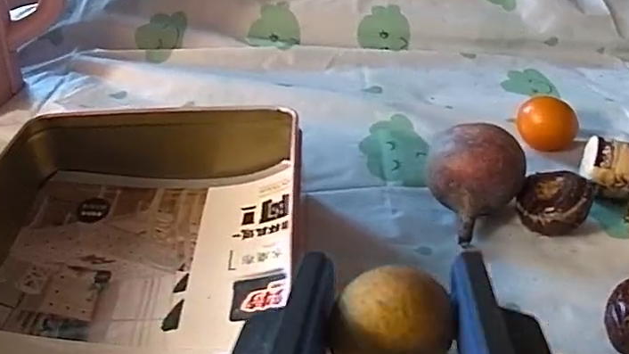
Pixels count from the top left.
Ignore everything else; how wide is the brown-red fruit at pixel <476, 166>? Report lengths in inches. About 2 in
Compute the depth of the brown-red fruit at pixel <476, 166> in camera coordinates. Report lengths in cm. About 24 cm
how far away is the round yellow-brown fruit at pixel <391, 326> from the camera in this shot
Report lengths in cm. About 10 cm
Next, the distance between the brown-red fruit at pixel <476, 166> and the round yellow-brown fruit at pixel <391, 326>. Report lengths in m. About 0.15 m
